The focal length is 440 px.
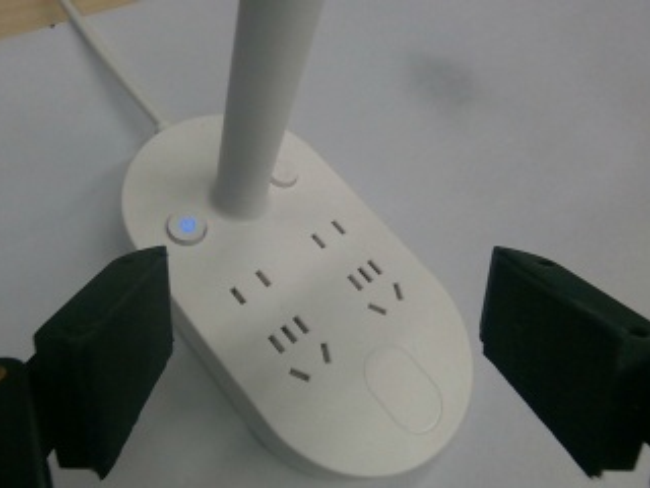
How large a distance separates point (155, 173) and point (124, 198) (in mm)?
17

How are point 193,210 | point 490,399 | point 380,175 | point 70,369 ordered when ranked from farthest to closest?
point 380,175, point 490,399, point 193,210, point 70,369

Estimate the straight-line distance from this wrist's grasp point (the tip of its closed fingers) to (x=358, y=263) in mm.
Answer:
82

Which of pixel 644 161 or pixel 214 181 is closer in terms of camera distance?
pixel 214 181

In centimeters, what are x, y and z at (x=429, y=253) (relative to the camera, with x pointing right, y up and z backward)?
(5.7, -0.5, -24.9)

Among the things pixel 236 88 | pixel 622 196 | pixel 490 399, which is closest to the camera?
pixel 236 88

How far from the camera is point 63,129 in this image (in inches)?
8.65

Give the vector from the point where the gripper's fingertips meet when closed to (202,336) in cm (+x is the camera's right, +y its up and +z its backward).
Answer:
(-4.6, -2.7, -4.7)

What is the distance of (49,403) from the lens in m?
0.065

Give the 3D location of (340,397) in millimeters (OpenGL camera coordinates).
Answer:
(5, -57, -165)

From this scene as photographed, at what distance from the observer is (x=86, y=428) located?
0.065 m

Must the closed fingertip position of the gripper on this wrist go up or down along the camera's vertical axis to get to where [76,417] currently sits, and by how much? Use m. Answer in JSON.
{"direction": "down", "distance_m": 0.019}

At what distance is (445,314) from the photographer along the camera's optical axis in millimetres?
195

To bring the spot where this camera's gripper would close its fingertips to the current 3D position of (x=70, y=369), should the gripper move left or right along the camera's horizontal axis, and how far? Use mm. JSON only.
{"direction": "left", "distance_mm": 38}

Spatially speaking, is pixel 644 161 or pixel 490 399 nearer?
pixel 490 399

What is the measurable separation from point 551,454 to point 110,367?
21.6 cm

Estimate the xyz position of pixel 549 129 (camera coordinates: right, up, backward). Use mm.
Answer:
(160, 82, -329)

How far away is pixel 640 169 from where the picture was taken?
1.097 ft

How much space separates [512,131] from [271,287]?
228 mm

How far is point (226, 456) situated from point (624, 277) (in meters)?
0.253

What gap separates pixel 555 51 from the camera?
380 mm

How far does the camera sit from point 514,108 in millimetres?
330

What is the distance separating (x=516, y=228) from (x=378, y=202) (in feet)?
0.289

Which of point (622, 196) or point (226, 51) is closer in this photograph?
point (226, 51)

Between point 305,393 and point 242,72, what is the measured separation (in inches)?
4.41

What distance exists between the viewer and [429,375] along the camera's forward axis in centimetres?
18.1

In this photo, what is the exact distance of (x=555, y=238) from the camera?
0.918 feet
